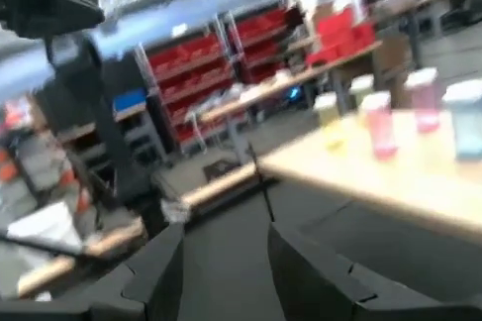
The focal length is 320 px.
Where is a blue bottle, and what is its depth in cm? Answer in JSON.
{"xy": [464, 99], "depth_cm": 26.9}
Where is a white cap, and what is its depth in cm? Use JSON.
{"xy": [423, 77], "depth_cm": 34.8}
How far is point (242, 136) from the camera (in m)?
4.58
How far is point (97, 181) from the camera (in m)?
3.66
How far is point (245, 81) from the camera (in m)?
4.67
